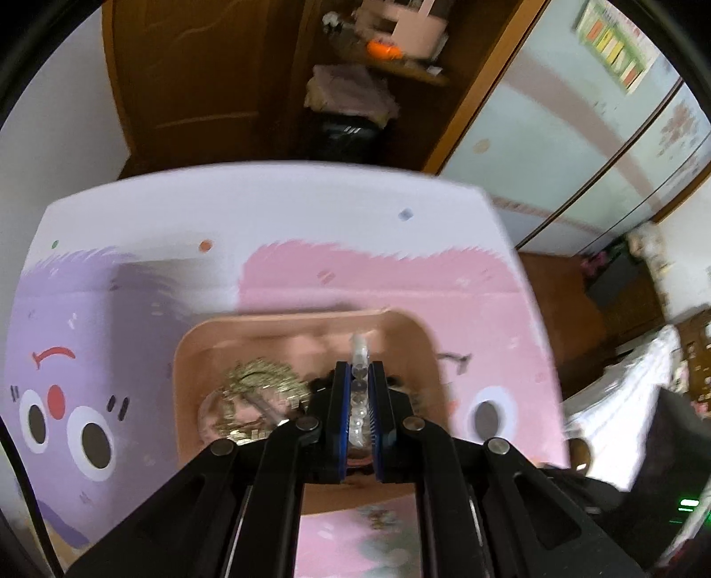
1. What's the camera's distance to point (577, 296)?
Looking through the camera, point (577, 296) is about 145.0 cm away.
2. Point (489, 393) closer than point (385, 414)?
nope
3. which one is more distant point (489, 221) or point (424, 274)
Of the pair point (489, 221) and point (424, 274), the one farther out is point (489, 221).
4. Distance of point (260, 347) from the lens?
As far as I can tell, point (260, 347) is 20.0 cm from the camera.
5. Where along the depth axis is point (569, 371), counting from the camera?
Point (569, 371) appears at a camera distance of 118.8 cm.
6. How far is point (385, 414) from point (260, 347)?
Point (260, 347) lies at a distance from point (385, 414) of about 14.0 cm.
